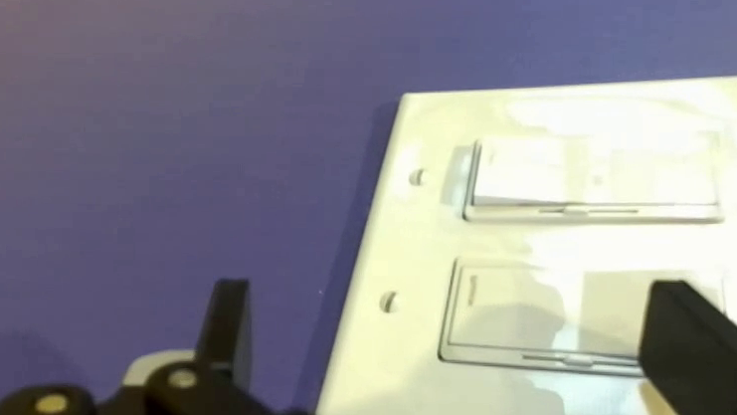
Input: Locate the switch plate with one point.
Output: (597, 241)
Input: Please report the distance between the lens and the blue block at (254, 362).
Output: I don't see the blue block anywhere in the frame.
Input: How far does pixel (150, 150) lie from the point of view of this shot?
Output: Approximately 28.1 cm.
